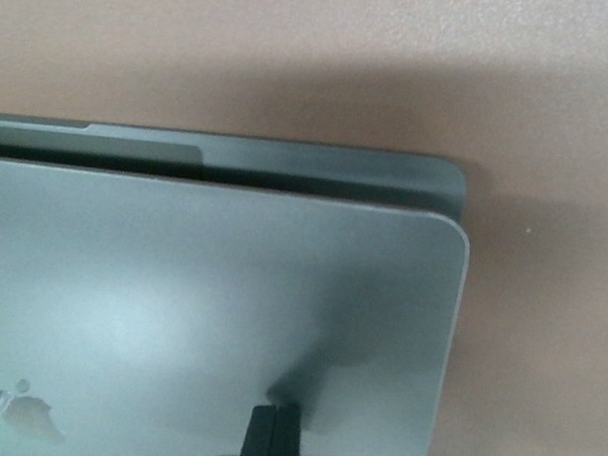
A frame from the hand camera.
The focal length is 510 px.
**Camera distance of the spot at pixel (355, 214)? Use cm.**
14.4 cm.

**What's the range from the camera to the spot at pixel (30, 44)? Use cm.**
17.7 cm.

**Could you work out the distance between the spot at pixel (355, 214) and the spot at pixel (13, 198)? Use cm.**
11.5 cm.

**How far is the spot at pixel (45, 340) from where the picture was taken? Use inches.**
7.6 in.

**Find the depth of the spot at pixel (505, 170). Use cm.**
15.3 cm.

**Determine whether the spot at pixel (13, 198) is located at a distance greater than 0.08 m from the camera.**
Yep.

